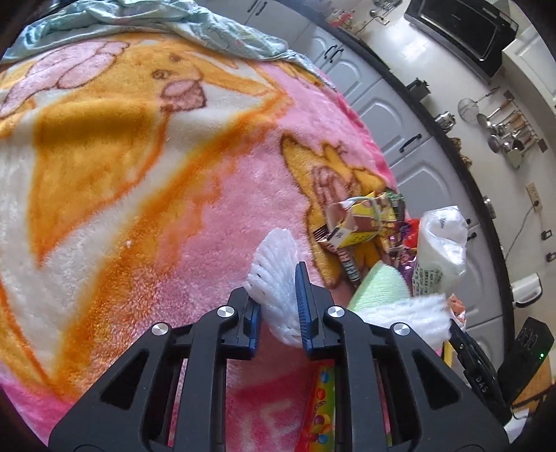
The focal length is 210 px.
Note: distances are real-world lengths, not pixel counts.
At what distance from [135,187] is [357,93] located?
1.15 m

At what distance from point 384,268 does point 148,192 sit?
0.19m

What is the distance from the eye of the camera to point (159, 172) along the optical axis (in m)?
0.12

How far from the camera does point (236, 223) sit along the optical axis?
5.58 inches

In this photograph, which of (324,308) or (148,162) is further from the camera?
(148,162)

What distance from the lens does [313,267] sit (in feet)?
0.54

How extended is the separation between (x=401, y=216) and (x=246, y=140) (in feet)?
0.79

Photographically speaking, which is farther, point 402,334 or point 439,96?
point 439,96

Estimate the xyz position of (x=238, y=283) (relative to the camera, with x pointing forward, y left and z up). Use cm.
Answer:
(12.4, 2.3, -3.7)

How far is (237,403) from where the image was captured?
0.282ft

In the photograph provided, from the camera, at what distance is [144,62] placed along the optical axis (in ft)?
0.51

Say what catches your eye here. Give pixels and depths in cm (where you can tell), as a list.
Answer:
- yellow carton (358, 223): 15.6 cm
- pink blanket (195, 195): 13.3 cm
- white foam fruit net (275, 268)

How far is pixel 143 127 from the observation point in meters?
0.13

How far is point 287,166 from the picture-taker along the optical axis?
0.20 m

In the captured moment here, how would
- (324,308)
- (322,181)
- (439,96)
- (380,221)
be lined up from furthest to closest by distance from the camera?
(439,96) → (322,181) → (380,221) → (324,308)

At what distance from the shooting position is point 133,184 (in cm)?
11.0

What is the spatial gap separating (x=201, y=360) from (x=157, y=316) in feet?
0.17

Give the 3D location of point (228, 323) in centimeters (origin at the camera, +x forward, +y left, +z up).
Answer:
(7.5, 1.9, -3.9)
